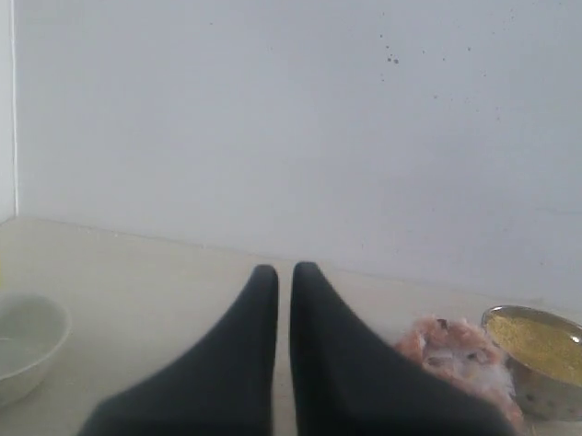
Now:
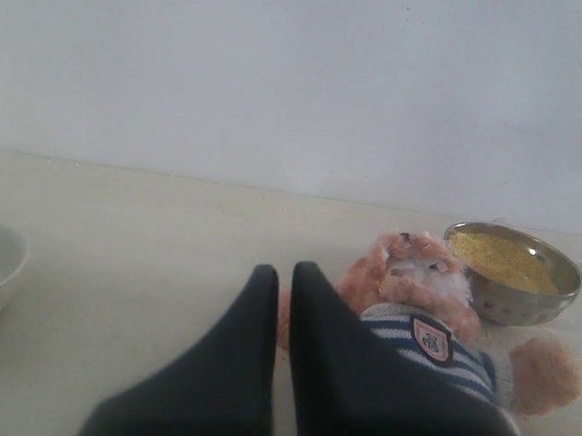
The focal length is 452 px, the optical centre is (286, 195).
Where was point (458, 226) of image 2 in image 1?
[495, 310]
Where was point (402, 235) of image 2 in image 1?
[439, 322]
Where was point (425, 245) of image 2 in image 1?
[464, 332]
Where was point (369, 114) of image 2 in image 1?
[400, 191]
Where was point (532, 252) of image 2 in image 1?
[575, 340]
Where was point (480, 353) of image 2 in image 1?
out of view
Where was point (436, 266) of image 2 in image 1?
[475, 355]
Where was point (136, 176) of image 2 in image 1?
[171, 246]
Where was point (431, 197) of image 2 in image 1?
[465, 275]
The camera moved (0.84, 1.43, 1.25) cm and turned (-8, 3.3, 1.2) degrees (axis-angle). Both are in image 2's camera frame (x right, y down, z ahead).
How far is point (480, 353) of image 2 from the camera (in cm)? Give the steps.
Match in image 1: out of view, so can't triangulate
Estimated depth ≈ 34.3 cm
